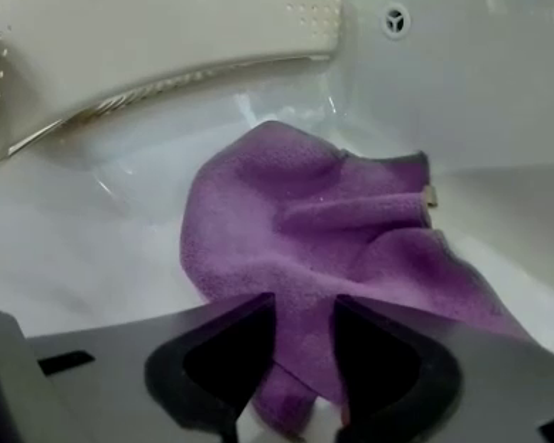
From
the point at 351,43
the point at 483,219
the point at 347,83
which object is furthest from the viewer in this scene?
the point at 347,83

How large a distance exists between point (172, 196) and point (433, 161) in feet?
0.714

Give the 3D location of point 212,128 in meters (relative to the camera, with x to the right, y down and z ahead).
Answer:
(-0.058, -0.079, 0.174)

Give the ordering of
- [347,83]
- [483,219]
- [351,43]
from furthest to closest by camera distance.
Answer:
[347,83], [351,43], [483,219]

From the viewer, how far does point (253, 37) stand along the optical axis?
0.118m

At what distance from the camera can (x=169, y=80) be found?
12.3 cm

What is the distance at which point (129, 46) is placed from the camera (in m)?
0.096

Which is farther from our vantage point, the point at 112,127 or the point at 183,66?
the point at 112,127

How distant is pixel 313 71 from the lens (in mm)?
168

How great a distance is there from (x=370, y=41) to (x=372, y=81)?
0.033 meters

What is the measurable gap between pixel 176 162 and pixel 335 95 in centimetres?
16.4

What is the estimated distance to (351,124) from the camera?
7.52 inches

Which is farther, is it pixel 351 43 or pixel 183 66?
pixel 351 43

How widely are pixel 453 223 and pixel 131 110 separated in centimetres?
25.9

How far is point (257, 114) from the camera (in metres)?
0.179

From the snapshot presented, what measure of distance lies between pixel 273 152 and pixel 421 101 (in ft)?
0.375

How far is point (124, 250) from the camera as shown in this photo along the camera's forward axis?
0.562 feet

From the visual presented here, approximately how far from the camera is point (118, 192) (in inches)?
6.68

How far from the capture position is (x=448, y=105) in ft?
0.319

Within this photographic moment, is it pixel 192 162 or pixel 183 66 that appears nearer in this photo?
pixel 183 66

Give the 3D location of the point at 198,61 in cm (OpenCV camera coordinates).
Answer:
(-5.6, -10.4, 11.8)

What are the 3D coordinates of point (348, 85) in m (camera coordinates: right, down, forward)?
(0.066, -0.129, 0.171)

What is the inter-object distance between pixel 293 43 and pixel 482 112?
0.456 ft
